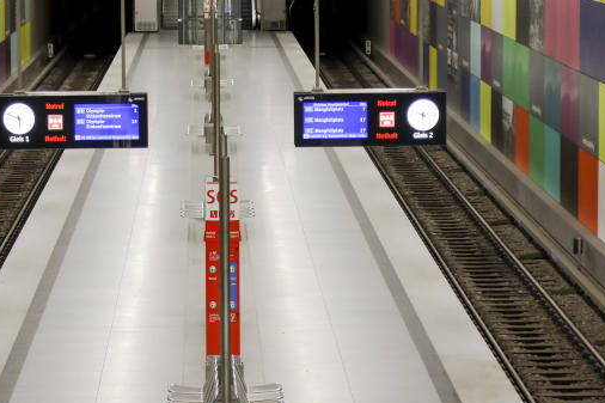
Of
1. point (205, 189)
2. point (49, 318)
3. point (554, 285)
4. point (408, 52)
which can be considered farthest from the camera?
point (408, 52)

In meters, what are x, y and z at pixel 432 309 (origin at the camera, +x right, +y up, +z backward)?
(1.47, -1.22, -17.90)

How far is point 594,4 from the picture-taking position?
20371mm

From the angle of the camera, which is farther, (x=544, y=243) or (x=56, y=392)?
(x=544, y=243)

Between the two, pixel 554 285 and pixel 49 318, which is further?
pixel 554 285

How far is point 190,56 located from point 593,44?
2408 centimetres

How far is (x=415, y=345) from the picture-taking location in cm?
1642

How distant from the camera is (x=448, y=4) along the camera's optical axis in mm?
31143

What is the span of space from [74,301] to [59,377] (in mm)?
2916

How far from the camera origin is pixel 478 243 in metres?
22.7

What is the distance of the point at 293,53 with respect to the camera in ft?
145

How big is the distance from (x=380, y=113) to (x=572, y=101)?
5312mm

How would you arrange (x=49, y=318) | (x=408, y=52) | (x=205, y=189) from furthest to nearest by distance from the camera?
1. (x=408, y=52)
2. (x=205, y=189)
3. (x=49, y=318)

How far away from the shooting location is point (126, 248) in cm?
2059

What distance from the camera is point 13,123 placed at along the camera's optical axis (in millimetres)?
16596

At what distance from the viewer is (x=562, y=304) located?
19.4 metres

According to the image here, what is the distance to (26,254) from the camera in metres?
20.4

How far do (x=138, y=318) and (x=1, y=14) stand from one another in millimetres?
18034

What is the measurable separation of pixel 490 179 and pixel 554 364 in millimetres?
10255

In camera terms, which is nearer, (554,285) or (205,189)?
(554,285)

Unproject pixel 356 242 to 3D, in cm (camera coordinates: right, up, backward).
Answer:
(73, -55, -2110)

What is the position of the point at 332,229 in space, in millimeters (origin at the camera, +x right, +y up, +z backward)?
(422, -382, -21835)

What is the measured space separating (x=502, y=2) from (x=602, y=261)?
7.53 meters
